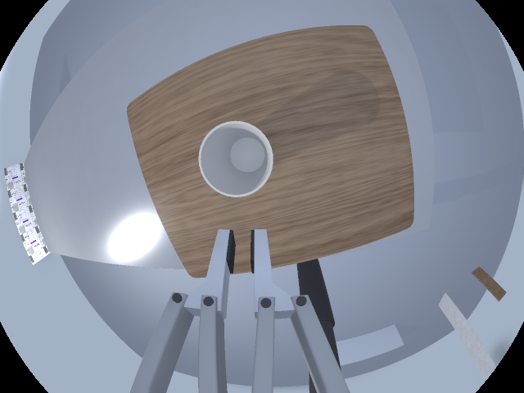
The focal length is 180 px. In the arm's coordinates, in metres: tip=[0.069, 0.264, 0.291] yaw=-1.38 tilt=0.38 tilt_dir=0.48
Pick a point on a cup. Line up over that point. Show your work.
Cup: pixel (236, 159)
Going straight down, the gripper lands at: (266, 176)
Error right in the picture: about -0.049 m
Error up in the picture: about 0.030 m
Picture right, in the arm's axes = (cos(yaw), sin(yaw)) = (cos(-1.38), sin(-1.38)) = (0.190, -0.982)
Picture up, in the arm's axes = (-sin(yaw), cos(yaw)) = (0.982, 0.190)
Move = error right * picture right + error up * picture up = -0.049 * (0.190, -0.982) + 0.030 * (0.982, 0.190) = (0.020, 0.054) m
New position = tip + move = (0.069, 0.264) + (0.020, 0.054) = (0.089, 0.318) m
Length of the move = sqrt(0.020^2 + 0.054^2) = 0.058 m
Lined up already (within 0.02 m)? 0.058 >= 0.02, so no
